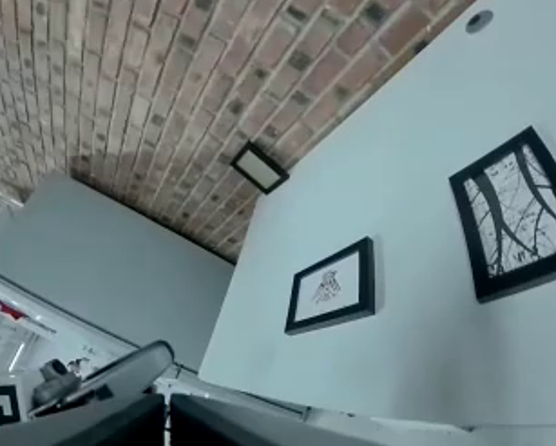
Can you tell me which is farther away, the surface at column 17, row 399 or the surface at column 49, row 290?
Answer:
the surface at column 49, row 290
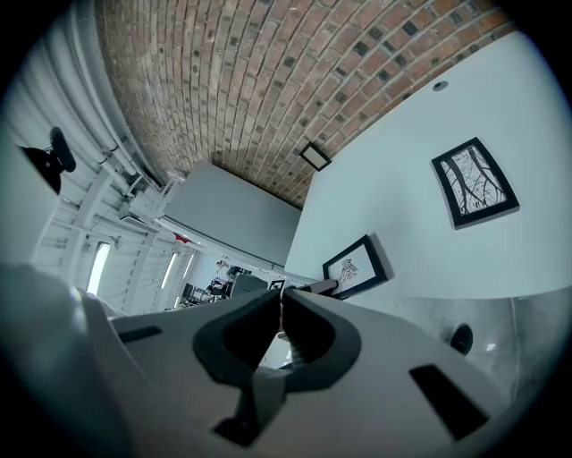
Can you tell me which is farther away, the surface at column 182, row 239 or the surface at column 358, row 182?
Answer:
the surface at column 182, row 239
